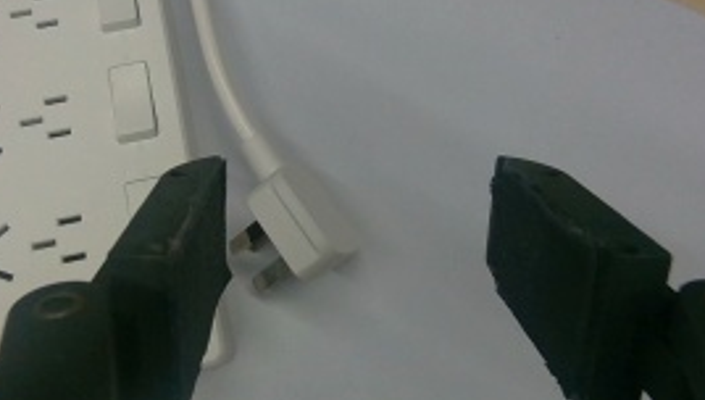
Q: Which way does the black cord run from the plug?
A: The plug's cord is white, not black, and it runs up towards the top of the picture.
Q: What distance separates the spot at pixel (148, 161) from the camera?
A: ~7.5 in.
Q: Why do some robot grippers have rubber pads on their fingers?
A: Rubber pads add friction, so the gripper can hold things without them slipping.
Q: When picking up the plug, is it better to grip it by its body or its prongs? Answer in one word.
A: Body
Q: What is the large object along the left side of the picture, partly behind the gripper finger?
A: A white power strip
